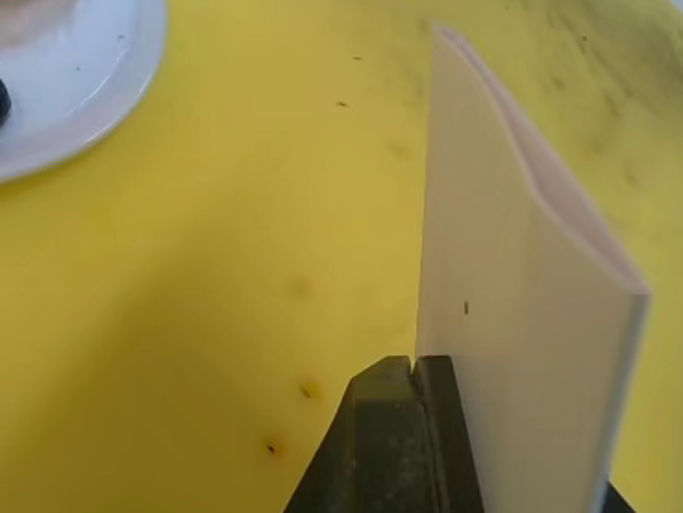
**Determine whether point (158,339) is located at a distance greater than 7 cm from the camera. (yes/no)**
Yes.

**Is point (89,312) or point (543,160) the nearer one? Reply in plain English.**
Point (543,160) is closer.

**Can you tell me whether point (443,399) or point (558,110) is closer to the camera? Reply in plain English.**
Looks like point (443,399).

